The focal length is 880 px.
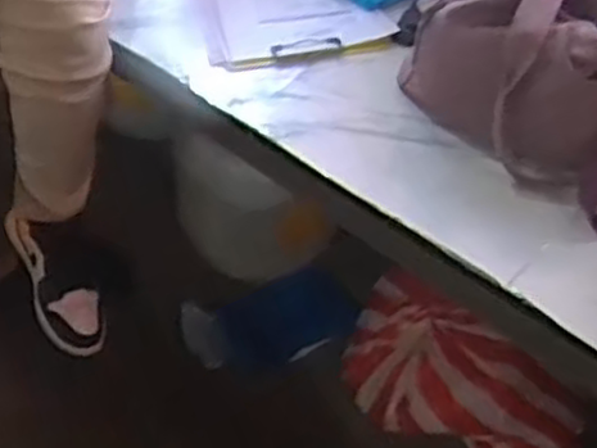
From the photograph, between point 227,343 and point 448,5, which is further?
point 227,343

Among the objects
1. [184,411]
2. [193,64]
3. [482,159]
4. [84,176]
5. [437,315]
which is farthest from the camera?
[184,411]

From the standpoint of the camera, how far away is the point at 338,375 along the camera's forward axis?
62.78 inches

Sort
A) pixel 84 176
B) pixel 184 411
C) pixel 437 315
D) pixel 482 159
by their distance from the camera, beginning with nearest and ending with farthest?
pixel 482 159 < pixel 84 176 < pixel 437 315 < pixel 184 411

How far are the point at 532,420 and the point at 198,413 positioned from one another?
0.58 metres

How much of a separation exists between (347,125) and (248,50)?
0.538ft

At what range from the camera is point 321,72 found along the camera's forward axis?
1169 millimetres

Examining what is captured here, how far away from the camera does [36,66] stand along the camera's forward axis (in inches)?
45.61

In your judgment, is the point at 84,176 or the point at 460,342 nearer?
the point at 84,176

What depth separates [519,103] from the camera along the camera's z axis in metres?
1.03

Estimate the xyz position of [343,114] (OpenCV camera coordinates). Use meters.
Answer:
(0.056, -0.139, 1.127)

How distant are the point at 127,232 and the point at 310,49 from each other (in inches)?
25.90

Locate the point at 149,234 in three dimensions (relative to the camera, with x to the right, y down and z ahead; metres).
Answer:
(-0.285, 0.019, 1.676)

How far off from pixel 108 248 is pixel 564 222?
37.42 inches

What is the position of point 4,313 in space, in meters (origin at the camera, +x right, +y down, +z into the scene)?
(-0.570, 0.175, 1.684)

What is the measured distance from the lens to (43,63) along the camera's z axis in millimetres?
1150

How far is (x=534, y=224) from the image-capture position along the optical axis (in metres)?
1.00

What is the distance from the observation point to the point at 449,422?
1.52 meters

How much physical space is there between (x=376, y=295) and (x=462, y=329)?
0.16 meters

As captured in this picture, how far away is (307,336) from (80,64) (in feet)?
2.30

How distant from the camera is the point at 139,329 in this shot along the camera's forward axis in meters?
1.69

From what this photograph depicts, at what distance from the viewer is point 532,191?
1009 mm
